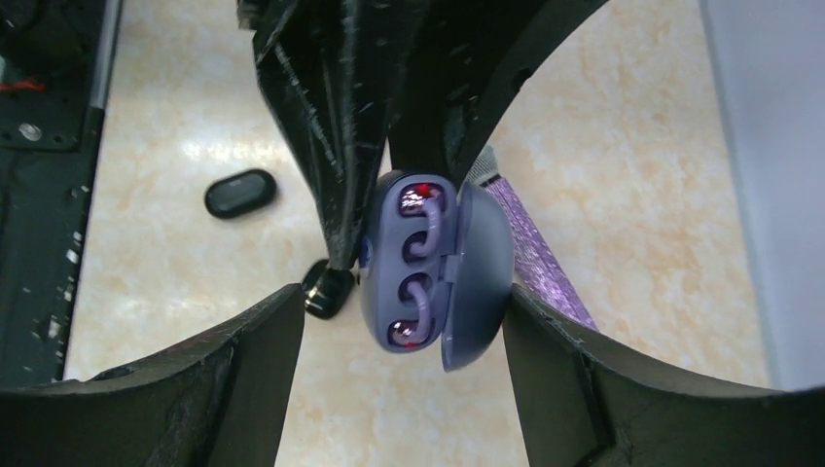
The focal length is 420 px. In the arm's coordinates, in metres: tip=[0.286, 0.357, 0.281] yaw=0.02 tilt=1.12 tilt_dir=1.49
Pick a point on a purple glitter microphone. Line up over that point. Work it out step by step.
Purple glitter microphone: at (540, 271)
Spot straight below the gripper: (401, 294)
Error right in the image ≈ 0.177 m
Error up in the image ≈ 0.046 m
Image right, in the arm's axes = (cos(yaw), sin(yaw)) = (cos(0.02), sin(0.02)) = (1.000, 0.020)
Image up, in the arm's axes = (-sin(yaw), cos(yaw)) = (-0.020, 1.000)
Move = error right × image right + error up × image up = 0.177 × (1.000, 0.020) + 0.046 × (-0.020, 1.000) = (0.176, 0.050) m
Goal = tip + move = (0.286, 0.357) + (0.176, 0.050) = (0.462, 0.407) m
Distance to move = √(0.176² + 0.050²) = 0.183 m
Already lined up (within 0.02 m)? 0.183 ≥ 0.02, so no
